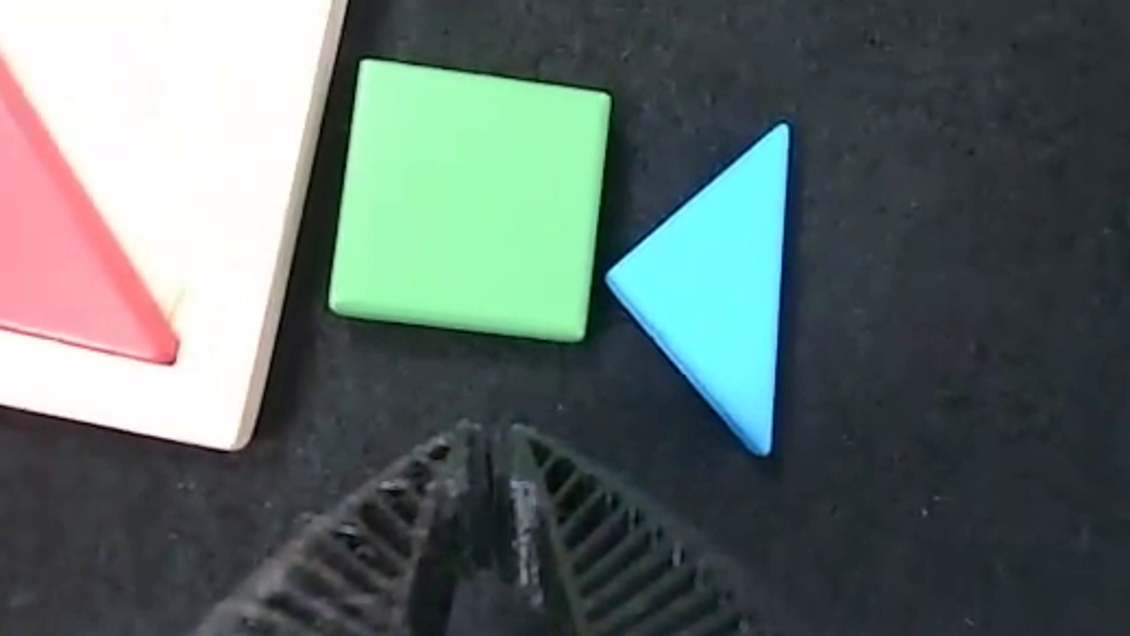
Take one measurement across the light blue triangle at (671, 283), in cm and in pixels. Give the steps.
Physical span ≈ 2.6 cm
Edges: (606, 279), (779, 290)
Apparent span = √((779 − 606)² + (290 − 279)²) = 173 px
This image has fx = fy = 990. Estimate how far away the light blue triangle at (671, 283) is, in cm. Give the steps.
Distance = focal length × physical span / apparent span = 990 × 2.6 / 173 = 14.9 cm
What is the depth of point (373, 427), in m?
0.15
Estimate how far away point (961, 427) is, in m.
0.15
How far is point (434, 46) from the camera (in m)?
0.15
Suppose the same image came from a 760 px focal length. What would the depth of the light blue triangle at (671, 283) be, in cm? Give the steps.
Distance = focal length × physical span / apparent span = 760 × 2.6 / 173 = 11.4 cm
